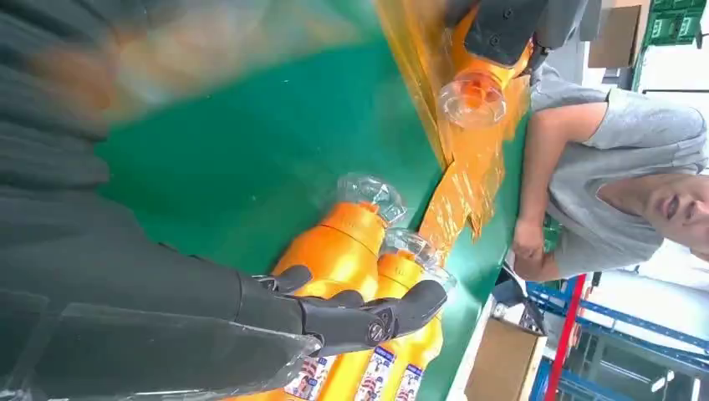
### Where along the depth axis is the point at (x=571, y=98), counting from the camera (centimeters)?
82.1

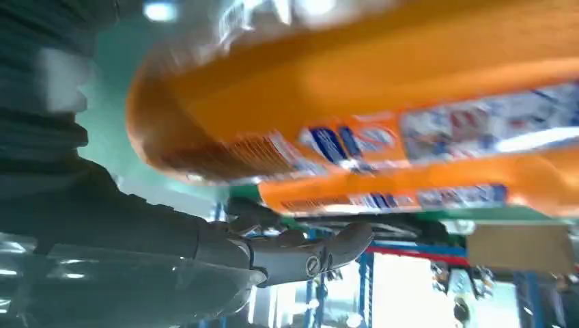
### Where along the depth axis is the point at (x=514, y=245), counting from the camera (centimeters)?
78.0

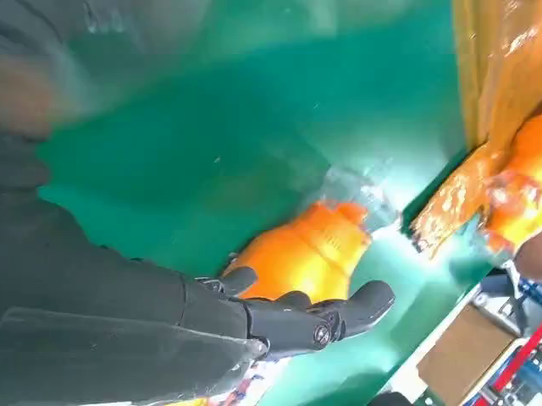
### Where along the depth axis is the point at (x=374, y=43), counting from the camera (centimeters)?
22.6

